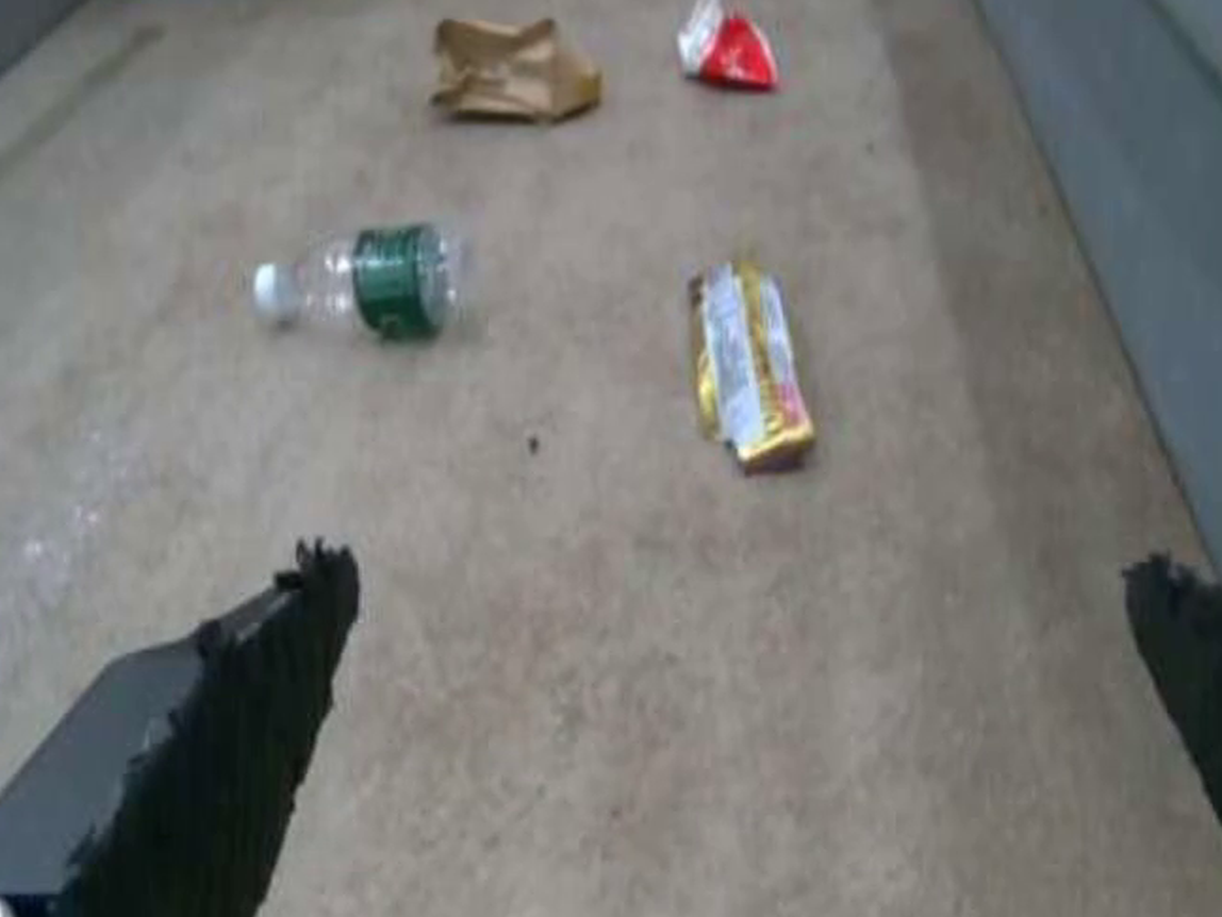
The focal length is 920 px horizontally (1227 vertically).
What's the physical length of the brown paper bag seen at (513, 68)?
I'd put the brown paper bag seen at (513, 68) at 17.0 centimeters.

Which one is closer up, the gold wrapper seen at (751, 363) or the brown paper bag seen at (513, 68)?
Looks like the gold wrapper.

Find the distance between the red-and-white packet seen at (723, 46) and the camera.
101.3 centimeters.

